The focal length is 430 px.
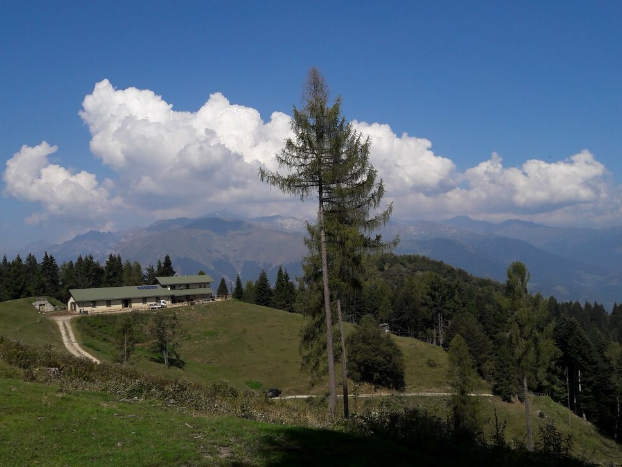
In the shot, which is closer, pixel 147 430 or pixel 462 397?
pixel 147 430

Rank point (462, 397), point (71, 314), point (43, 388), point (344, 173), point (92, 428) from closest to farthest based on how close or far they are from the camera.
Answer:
point (92, 428)
point (43, 388)
point (344, 173)
point (462, 397)
point (71, 314)

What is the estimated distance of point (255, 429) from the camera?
1196 cm

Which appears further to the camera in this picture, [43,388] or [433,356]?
[433,356]

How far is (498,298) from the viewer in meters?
35.3

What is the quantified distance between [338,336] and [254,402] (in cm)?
634

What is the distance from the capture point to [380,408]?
1655 centimetres

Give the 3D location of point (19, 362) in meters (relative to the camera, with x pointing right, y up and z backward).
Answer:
(-14.00, -6.18, -19.63)

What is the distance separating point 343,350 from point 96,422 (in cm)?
1209

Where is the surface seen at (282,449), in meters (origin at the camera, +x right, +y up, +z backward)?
(-0.71, -5.30, -10.48)

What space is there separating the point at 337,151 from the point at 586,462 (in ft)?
46.5

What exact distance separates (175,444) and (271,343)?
55180 mm

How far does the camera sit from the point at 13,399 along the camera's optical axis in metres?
12.4

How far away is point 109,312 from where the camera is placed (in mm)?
67345

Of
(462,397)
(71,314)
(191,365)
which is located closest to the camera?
(462,397)

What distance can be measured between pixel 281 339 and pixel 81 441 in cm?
5743

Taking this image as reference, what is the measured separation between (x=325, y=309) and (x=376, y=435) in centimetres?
770

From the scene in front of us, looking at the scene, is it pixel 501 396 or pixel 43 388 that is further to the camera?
pixel 501 396

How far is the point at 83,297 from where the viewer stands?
69397 mm

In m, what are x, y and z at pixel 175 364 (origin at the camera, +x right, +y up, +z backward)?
(-15.67, -15.10, -48.56)

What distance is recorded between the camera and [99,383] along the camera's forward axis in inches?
704

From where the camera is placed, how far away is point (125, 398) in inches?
616

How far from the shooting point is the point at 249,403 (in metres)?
16.4
